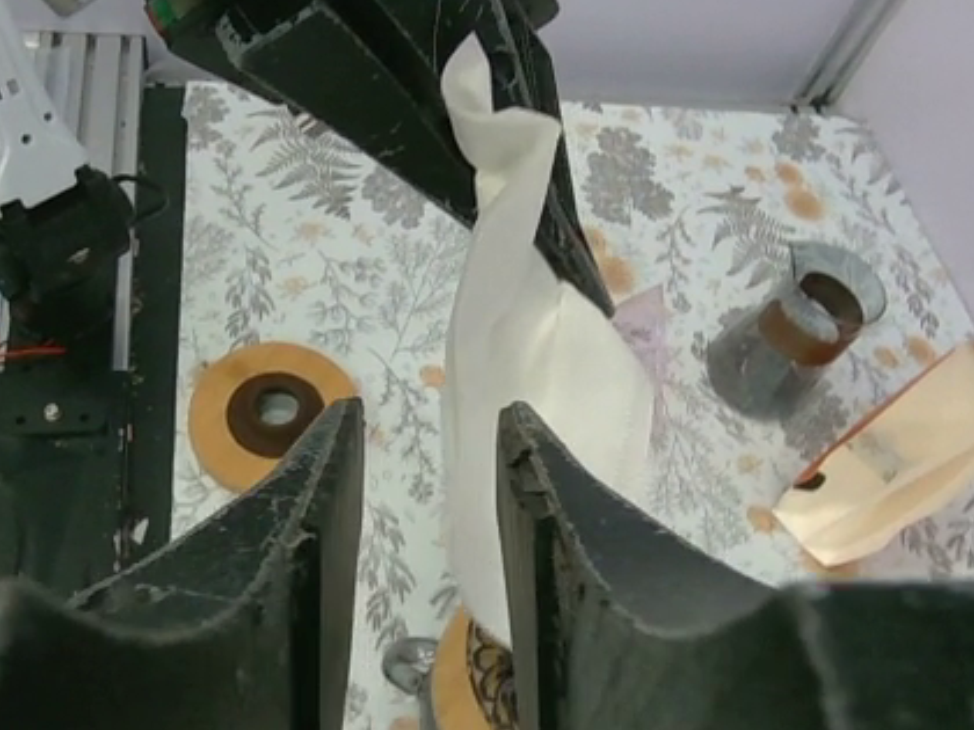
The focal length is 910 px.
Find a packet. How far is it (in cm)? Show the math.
Position in the image: (898, 448)
Edges: (869, 417), (945, 505)
Apparent size = sqrt((945 - 869)**2 + (505 - 417)**2) = 116 px
Real size ~ 7.5 cm
Distance = focal length * real size / apparent size = 910 * 7.5 / 116 = 58.8 cm
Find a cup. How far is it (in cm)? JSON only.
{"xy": [794, 337], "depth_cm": 65.7}
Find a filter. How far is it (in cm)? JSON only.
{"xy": [534, 337], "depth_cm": 21.0}
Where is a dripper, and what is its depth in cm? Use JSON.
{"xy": [481, 703], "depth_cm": 40.5}
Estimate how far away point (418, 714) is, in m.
0.550
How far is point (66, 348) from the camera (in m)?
0.630
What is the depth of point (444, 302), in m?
0.732
